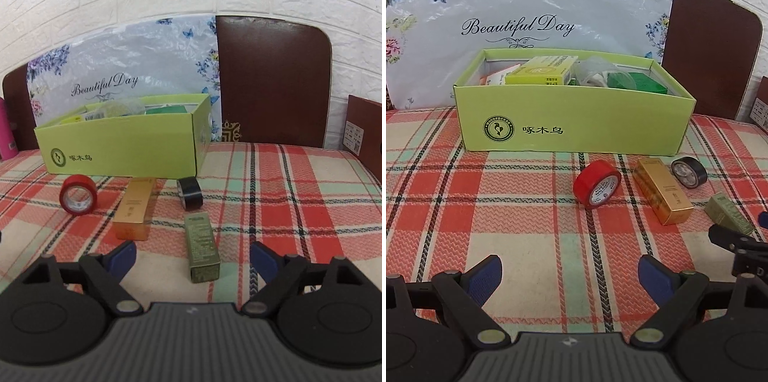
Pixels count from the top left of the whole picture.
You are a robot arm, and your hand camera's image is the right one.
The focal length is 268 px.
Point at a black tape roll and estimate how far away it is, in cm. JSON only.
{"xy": [688, 172], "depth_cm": 29.9}
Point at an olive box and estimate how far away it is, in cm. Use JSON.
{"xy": [729, 213], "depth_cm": 25.2}
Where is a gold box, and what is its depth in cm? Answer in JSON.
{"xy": [662, 190], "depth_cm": 26.2}
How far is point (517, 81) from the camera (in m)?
0.270
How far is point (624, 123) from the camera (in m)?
0.300
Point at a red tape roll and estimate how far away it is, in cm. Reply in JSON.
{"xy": [597, 184], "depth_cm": 24.2}
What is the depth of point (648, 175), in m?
0.277
